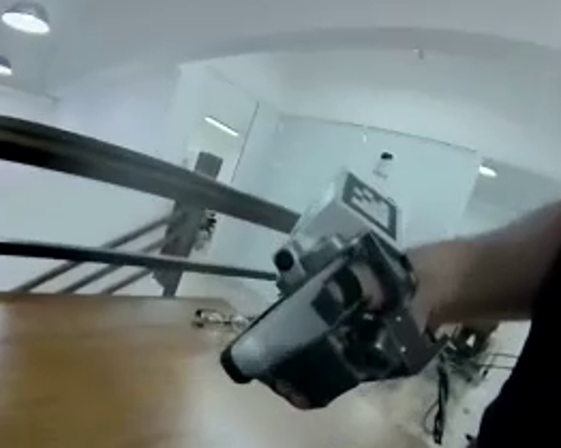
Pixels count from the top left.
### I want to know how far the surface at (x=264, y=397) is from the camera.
45.3 centimetres

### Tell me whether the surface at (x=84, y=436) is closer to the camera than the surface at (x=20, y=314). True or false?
true

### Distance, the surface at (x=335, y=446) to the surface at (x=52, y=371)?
40.1 centimetres

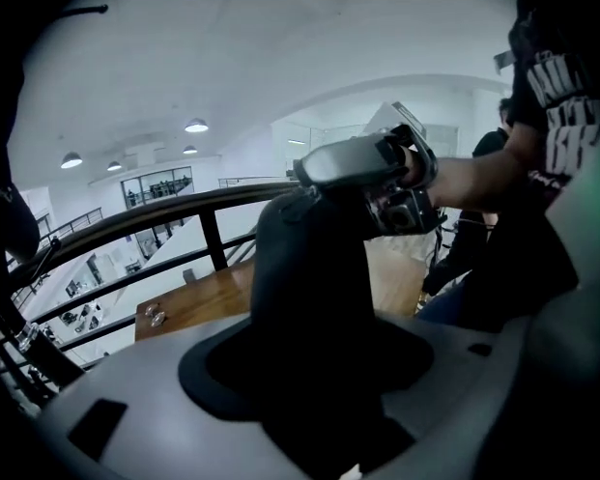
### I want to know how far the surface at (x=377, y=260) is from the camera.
59.4 centimetres

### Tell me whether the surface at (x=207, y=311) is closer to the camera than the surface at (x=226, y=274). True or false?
true

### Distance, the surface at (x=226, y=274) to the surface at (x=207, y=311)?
16.9 centimetres

